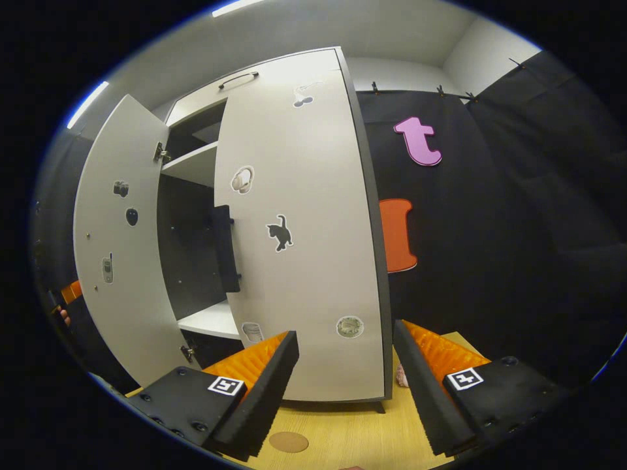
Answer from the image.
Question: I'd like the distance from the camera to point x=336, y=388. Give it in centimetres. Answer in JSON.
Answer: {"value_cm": 31.3}

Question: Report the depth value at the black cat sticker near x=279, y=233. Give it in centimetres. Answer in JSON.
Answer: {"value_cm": 31.9}

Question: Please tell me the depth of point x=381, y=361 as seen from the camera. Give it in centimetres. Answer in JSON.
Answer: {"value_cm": 29.2}

